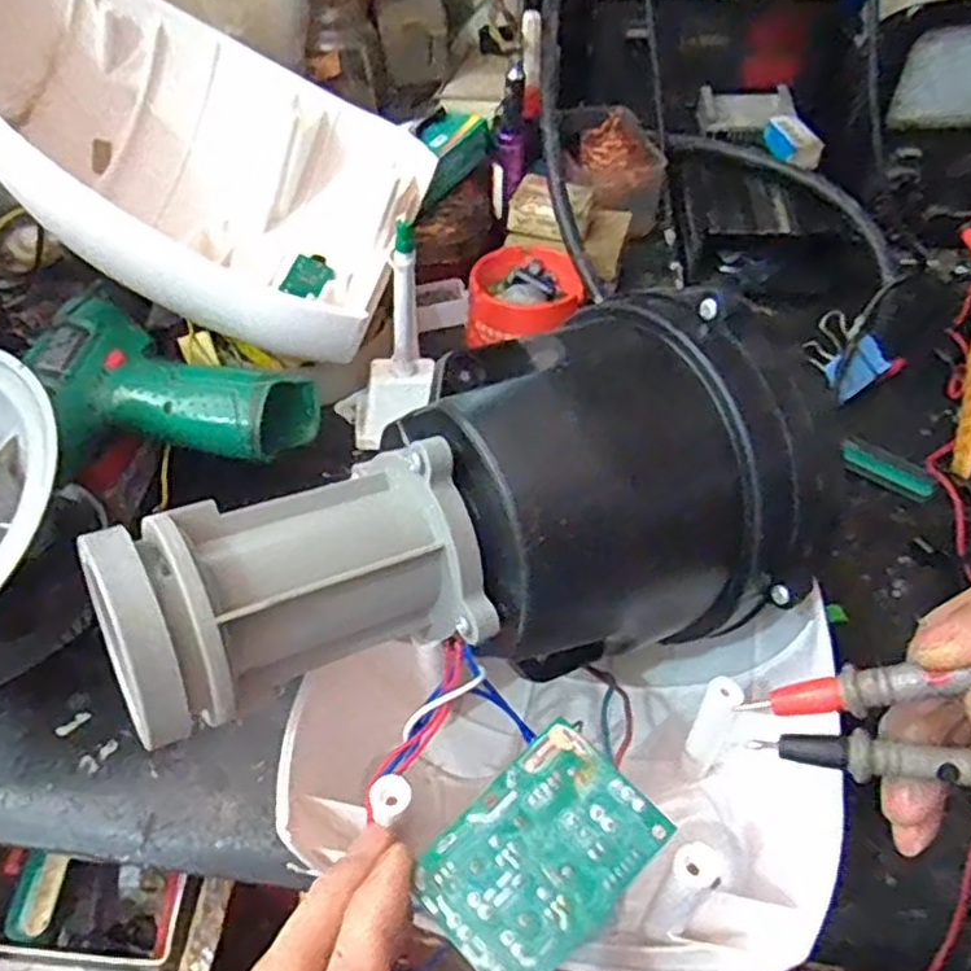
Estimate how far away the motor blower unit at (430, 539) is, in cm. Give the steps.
Edges: (92, 607), (837, 421)
Real span ≈ 26.9 cm
Apparent span = √((837 - 92)² + (607 - 421)²) = 768 px
Focal length ≈ 820 px
Distance = focal length · real span / apparent span = 820 · 26.9 / 768 = 28.7 cm
